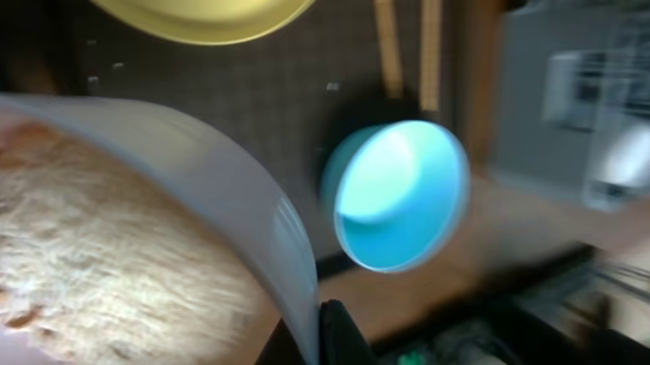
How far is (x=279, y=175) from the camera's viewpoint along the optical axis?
0.966ft

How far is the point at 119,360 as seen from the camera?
0.414 feet

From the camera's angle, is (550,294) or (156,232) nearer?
(156,232)

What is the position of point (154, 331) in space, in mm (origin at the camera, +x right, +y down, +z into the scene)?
(-56, 49, 125)

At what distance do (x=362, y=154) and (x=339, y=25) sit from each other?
0.319 feet

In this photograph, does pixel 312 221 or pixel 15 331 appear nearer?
pixel 15 331

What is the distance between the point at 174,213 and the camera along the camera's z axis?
0.117m

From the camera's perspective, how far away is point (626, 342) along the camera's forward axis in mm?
365

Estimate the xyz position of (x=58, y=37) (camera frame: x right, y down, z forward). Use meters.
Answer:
(-0.146, -0.079, 0.206)

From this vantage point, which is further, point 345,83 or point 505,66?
point 505,66

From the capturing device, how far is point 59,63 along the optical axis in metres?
0.209

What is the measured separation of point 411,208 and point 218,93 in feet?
0.638

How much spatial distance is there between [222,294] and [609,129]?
1.071ft

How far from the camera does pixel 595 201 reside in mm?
338

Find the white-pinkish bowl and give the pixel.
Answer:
[224, 168]

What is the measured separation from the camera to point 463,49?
34.9 centimetres

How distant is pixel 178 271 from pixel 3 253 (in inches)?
2.00

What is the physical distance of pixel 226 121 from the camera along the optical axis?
0.866 ft
